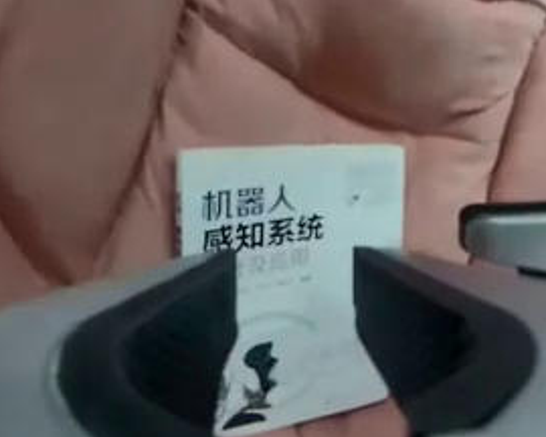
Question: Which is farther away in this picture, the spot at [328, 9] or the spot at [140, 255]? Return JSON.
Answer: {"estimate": "spot at [140, 255]"}

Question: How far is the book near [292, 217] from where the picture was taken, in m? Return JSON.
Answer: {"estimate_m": 0.239}

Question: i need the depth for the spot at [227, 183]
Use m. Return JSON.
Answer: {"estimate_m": 0.213}

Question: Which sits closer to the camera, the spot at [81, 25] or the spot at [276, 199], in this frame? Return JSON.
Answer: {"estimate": "spot at [81, 25]"}

